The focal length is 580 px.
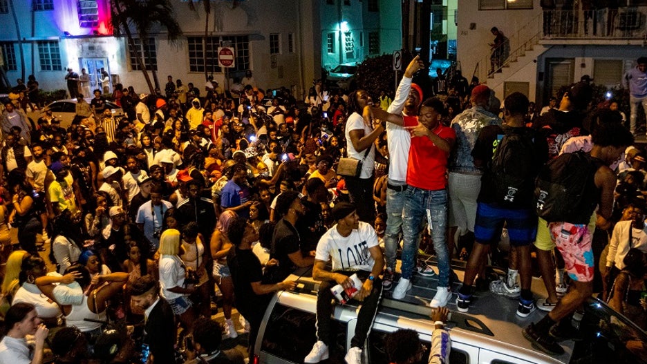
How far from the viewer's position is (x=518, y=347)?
3.74m

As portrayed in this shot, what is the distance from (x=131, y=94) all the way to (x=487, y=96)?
19287mm

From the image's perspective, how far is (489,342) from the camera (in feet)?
12.5

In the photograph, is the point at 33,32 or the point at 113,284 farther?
the point at 33,32

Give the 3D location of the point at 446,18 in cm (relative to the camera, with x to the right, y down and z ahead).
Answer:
(882, -1171, 4145)

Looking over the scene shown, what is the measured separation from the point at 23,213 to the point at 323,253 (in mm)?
6224

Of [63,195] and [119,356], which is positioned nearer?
[119,356]

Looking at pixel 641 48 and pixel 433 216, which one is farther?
pixel 641 48

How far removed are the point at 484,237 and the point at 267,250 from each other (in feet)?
8.96

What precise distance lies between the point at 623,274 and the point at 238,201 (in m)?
5.08

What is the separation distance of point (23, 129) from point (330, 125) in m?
7.51

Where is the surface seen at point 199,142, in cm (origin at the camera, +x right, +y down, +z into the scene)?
(-259, -83, 1234)

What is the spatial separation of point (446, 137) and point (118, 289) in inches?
165

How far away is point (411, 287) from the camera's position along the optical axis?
15.9 ft

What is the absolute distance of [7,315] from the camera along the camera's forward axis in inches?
192

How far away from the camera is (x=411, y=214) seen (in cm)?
525

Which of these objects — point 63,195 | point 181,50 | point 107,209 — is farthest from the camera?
point 181,50

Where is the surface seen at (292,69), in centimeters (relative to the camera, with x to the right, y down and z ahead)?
(-154, -570, 2955)

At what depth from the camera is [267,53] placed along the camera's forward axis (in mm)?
27628

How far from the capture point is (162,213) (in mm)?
8185

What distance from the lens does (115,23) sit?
1039 inches

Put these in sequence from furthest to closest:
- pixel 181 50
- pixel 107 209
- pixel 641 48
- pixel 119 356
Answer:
pixel 181 50 → pixel 641 48 → pixel 107 209 → pixel 119 356

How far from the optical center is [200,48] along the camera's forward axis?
89.1 feet
